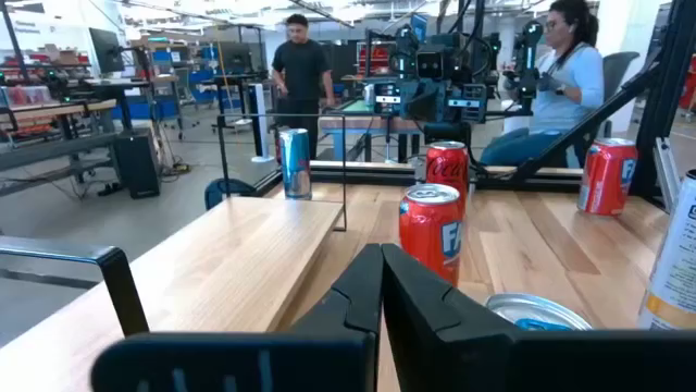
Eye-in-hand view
From where the picture was taken, the spot at <85, 57> is about 3.73 meters away.
The z-distance from the camera to the spot at <218, 71> is 4.36 meters.
Comparing how far the spot at <508, 210> and the spot at <256, 164> are from the camera, the nearer is the spot at <508, 210>.
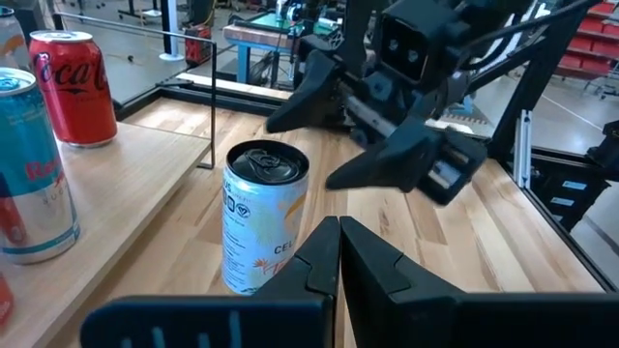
From where the picture was taken, the spot at <89, 273> is about 0.24 meters away.
The z-distance from the camera to the spot at <274, 286> is 0.06 meters.
Comparing how far the spot at <417, 272> and the spot at <318, 130> are from the camera, the nearer is the spot at <417, 272>.
